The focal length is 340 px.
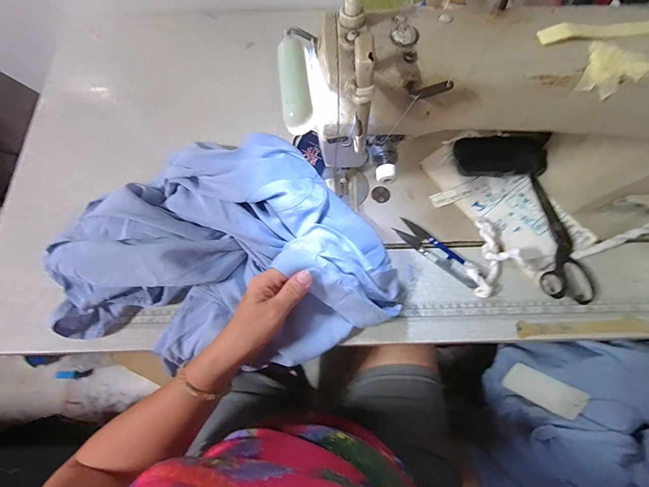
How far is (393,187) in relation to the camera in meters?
0.454

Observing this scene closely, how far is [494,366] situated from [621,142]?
42.7cm

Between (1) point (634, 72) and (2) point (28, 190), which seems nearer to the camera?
(1) point (634, 72)

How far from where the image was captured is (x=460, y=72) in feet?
0.808

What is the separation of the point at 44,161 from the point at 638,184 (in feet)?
2.527

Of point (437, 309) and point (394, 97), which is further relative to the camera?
point (437, 309)

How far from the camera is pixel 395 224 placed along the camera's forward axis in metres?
0.436

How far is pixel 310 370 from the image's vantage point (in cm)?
106.8

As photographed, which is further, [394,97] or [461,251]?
[461,251]

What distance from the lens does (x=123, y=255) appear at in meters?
0.356

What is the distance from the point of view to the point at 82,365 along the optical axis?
95.6 centimetres

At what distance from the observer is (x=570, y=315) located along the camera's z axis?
390 mm

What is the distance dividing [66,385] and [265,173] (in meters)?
1.139

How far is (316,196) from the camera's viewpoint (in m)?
0.407

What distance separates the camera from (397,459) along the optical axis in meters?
0.454

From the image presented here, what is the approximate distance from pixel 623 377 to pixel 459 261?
0.293m

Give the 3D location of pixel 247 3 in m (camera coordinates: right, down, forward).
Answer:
(-0.125, -0.387, 0.549)

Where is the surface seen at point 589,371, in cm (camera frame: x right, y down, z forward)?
(38.7, 18.7, 49.7)

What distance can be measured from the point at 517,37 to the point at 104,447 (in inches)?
20.70

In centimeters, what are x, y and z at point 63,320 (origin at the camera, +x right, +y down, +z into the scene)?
(-28.8, 8.5, 37.6)

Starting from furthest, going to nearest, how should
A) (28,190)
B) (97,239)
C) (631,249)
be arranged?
(28,190) → (631,249) → (97,239)

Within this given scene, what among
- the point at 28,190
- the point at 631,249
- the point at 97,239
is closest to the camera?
the point at 97,239

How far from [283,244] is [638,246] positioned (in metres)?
0.430
